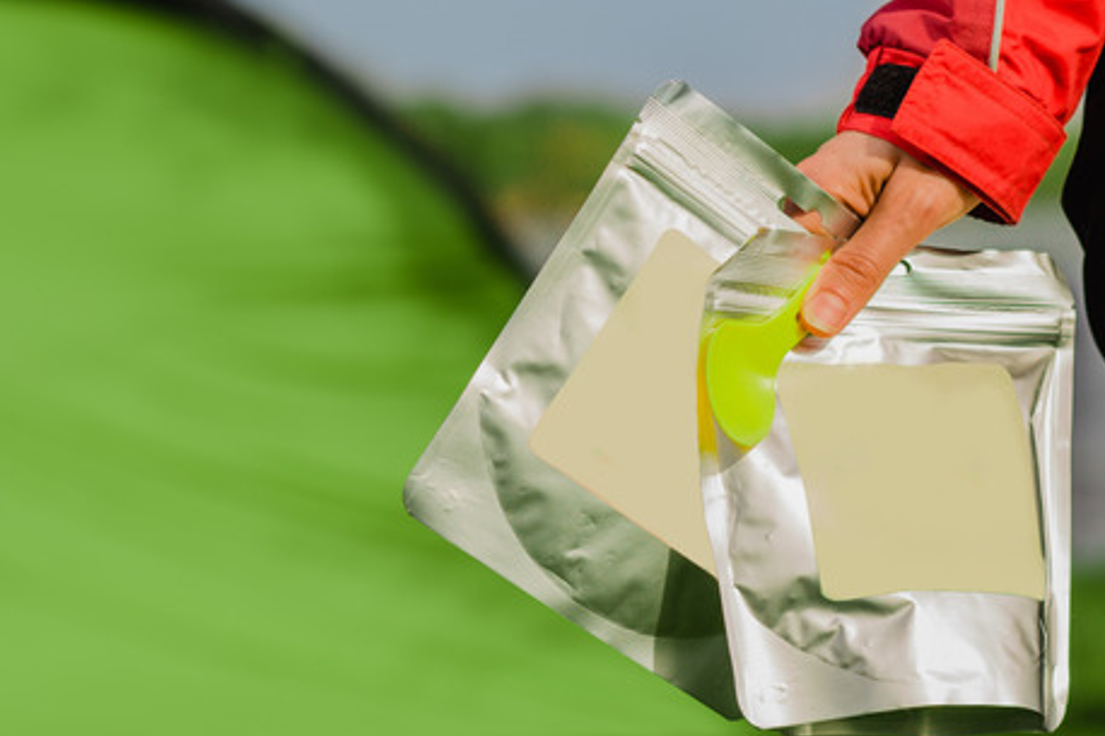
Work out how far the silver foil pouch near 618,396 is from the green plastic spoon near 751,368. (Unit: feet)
Around 0.2 ft.
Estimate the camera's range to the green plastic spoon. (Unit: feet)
Approximately 4.1 ft.
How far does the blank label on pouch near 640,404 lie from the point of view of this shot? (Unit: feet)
The camera is 4.1 ft from the blank label on pouch near 640,404.
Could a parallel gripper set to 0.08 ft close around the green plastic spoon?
No.
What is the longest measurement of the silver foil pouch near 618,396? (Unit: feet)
Around 0.8 ft, longest side.
